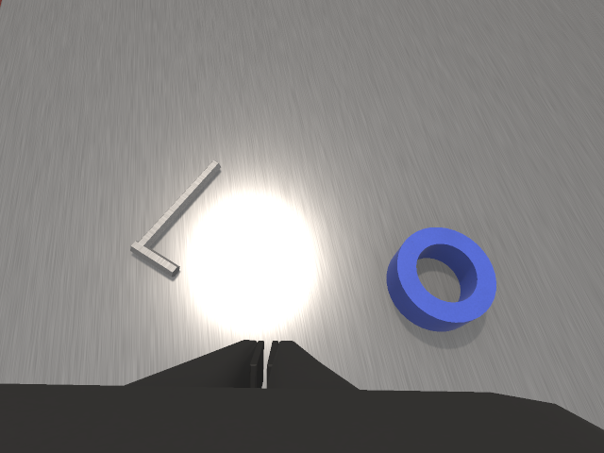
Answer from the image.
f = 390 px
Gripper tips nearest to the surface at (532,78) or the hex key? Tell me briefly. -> The nearer one: the hex key.
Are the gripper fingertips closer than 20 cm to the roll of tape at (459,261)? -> yes
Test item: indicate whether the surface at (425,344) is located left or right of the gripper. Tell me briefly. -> From what I can see, right.
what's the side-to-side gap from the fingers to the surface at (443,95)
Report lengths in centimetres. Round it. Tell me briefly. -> From here, 12 cm to the right.
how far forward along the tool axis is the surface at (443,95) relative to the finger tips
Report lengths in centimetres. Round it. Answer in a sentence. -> It's 14 cm.
